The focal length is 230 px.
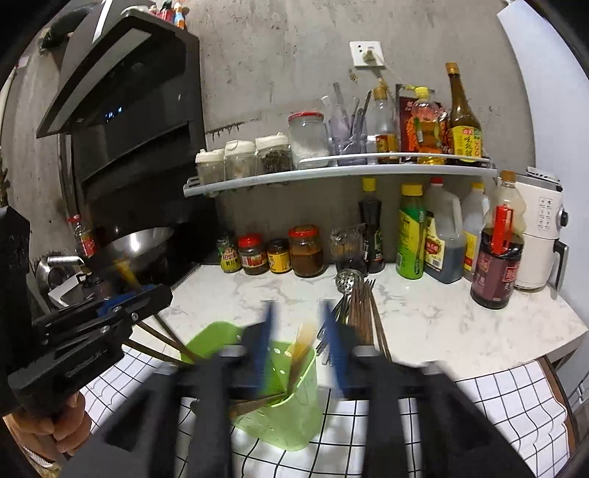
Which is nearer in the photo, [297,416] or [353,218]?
[297,416]

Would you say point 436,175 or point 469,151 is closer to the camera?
point 469,151

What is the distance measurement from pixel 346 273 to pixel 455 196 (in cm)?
33.9

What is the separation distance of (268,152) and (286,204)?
0.176 m

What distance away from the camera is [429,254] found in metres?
0.519

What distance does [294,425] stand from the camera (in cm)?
18.4

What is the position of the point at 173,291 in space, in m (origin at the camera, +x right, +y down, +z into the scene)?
(-0.388, 0.126, 0.627)

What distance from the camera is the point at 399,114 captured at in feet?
1.439

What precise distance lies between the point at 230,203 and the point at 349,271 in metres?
0.411

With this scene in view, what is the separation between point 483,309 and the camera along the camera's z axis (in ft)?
1.194

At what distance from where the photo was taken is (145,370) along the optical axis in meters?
0.325

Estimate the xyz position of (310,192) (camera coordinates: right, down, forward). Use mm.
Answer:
(37, -161, 608)

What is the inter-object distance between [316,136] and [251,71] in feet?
1.041

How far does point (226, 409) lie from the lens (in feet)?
0.166

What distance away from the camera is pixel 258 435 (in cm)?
21.5

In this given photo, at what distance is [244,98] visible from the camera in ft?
1.761

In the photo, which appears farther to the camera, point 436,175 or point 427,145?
point 436,175

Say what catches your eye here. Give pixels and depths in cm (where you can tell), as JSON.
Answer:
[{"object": "slotted spoon", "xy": [344, 279], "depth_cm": 54.5}, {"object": "blurred gold-tipped chopstick", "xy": [305, 342]}, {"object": "wok", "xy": [136, 246], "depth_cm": 71.5}, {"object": "green perforated holder", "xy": [294, 415], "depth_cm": 17.8}]
